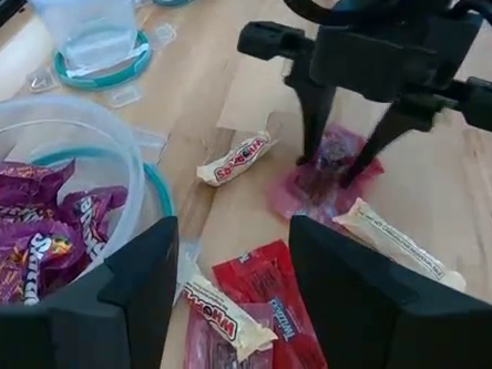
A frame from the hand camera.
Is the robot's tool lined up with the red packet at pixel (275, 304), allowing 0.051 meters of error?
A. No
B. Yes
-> A
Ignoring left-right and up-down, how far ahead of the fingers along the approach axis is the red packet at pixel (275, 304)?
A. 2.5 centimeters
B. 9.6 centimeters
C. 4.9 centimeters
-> B
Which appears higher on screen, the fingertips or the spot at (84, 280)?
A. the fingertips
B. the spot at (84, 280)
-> A
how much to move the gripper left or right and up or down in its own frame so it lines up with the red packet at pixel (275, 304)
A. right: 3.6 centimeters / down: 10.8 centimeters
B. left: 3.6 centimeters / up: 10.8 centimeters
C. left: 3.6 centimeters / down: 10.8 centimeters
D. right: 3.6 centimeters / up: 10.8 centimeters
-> A
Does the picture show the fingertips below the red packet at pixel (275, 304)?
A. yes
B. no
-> B
